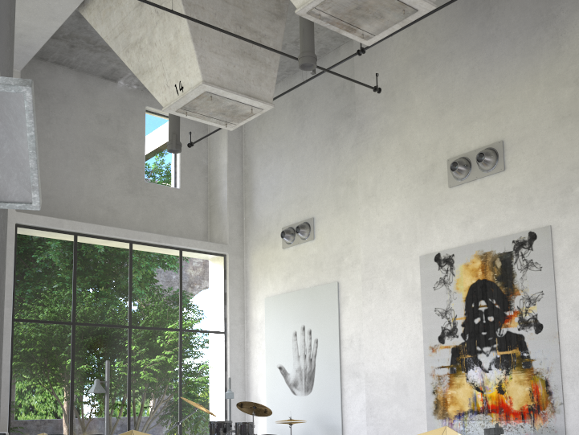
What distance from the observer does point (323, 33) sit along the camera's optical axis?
1408 cm

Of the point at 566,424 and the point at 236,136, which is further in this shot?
the point at 236,136

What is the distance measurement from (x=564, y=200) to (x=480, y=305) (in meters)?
1.90

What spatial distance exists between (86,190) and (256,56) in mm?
6007

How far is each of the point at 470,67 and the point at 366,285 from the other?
12.8ft

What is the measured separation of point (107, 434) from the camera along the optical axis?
892cm

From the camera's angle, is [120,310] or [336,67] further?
[120,310]

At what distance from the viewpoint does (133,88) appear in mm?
16220

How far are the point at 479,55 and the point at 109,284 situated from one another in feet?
84.0

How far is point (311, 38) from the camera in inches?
354

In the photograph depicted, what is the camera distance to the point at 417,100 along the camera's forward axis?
11949 millimetres

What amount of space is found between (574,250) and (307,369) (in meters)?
6.19

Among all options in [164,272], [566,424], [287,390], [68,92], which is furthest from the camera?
[164,272]

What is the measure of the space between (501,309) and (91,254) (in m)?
26.8

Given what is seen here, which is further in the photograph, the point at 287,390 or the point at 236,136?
the point at 236,136

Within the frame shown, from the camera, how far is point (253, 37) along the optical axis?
1058 centimetres

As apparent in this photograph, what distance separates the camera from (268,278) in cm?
1523

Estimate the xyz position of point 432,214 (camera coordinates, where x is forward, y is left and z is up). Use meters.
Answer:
(11.28, -2.28, 0.05)

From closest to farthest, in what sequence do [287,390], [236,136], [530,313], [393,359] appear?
[530,313] < [393,359] < [287,390] < [236,136]

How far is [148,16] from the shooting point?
10569mm

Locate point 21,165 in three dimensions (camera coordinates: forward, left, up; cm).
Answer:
(1422, 521, 98)

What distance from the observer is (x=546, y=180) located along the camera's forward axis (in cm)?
974

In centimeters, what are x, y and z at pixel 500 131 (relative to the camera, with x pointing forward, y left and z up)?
(1051, -311, 125)
